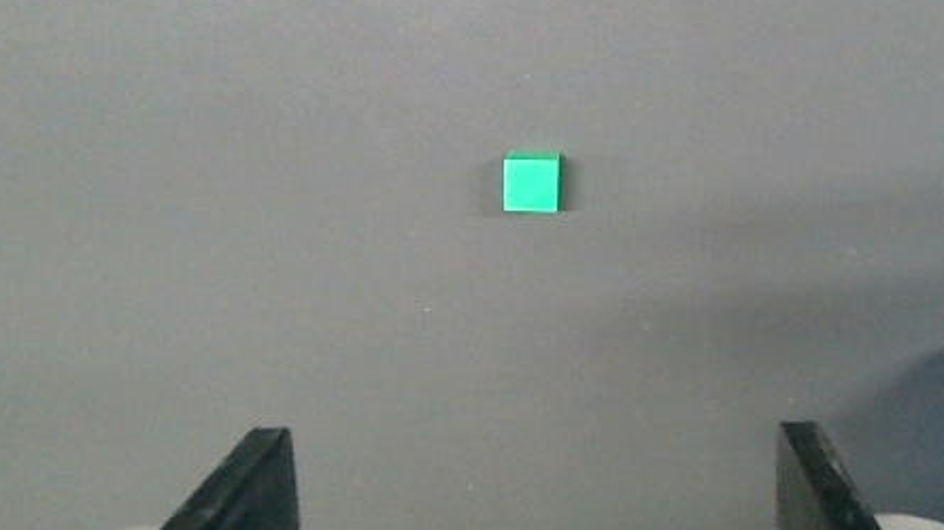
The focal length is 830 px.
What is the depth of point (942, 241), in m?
0.587
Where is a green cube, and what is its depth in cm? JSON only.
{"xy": [530, 171], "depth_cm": 56.4}
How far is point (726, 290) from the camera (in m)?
0.594
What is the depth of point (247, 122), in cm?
57.5
